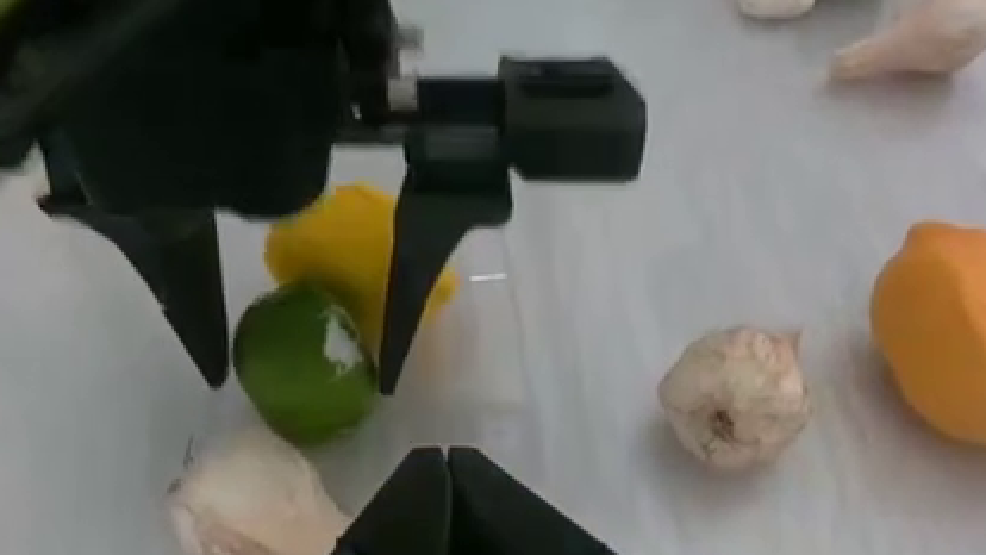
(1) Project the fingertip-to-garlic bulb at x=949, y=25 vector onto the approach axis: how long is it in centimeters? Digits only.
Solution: 25.6
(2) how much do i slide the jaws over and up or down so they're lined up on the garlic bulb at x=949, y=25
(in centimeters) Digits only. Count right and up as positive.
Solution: [23.0, 6.8]
